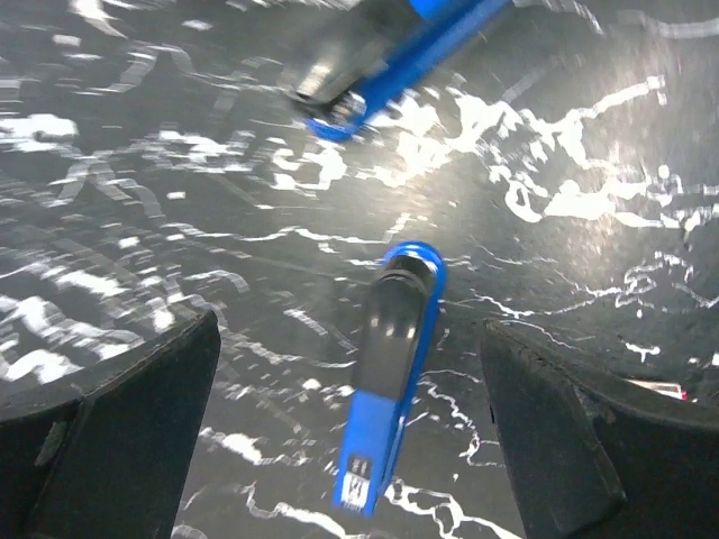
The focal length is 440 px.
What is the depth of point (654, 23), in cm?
20.9
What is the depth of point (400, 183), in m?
0.25
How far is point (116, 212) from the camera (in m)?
0.29
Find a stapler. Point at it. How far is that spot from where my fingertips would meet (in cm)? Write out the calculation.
Where the fingertips would meet: pixel (345, 328), depth ≈ 14.9 cm
Stapler: pixel (408, 286), depth ≈ 20.2 cm
Ahead = object depth − fingertip depth = 20.2 − 14.9 = 5.3 cm
Right of the fingertips ≈ 2.8 cm
Down from the fingertips ≈ -1.2 cm
Straight-line distance = √(ahead² + right² + down²) = √(5.3² + 2.8² + (-1.2)²) = 6.1 cm
